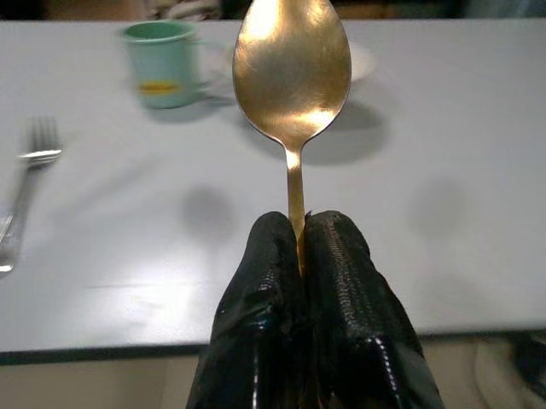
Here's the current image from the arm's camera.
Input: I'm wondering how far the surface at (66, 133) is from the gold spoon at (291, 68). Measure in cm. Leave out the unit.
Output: 31.6
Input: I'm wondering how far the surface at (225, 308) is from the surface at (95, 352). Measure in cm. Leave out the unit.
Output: 16.6
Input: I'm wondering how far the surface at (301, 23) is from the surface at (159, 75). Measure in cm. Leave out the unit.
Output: 29.2
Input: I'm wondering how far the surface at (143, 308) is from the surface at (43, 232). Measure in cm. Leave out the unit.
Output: 10.8
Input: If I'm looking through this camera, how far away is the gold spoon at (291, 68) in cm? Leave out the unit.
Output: 12.0
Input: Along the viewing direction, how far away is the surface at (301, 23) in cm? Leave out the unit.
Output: 12.0
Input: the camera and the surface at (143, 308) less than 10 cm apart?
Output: No.
